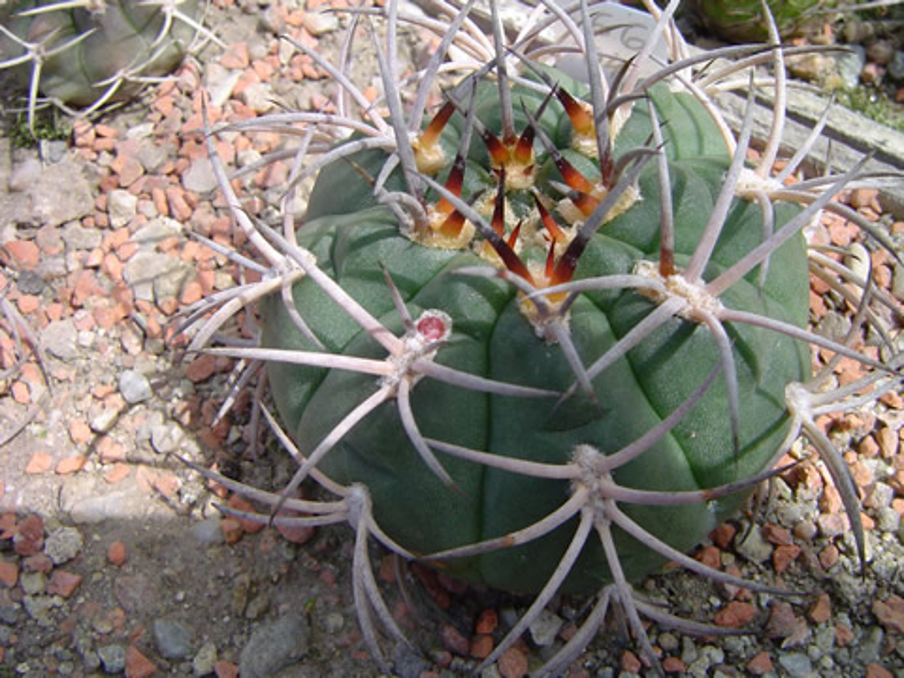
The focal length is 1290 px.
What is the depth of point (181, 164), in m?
0.344
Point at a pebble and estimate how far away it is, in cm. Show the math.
Location: (61, 194)
Endpoints: (36, 221), (81, 172)
Size in pixels = √((81 - 36)² + (221 - 172)²) = 67 px
Actual size ≈ 1.8 cm
Depth = focal length × actual size / size in pixels = 1290 × 1.8 / 67 = 34.7 cm
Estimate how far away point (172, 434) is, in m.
0.299
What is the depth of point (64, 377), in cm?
31.0
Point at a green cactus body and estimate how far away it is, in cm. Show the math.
Location: (541, 360)
Endpoints: (274, 387), (805, 322)
Size in pixels = √((805 - 274)² + (387 - 322)²) = 535 px
Actual size ≈ 9.4 cm
Depth = focal length × actual size / size in pixels = 1290 × 9.4 / 535 = 22.7 cm
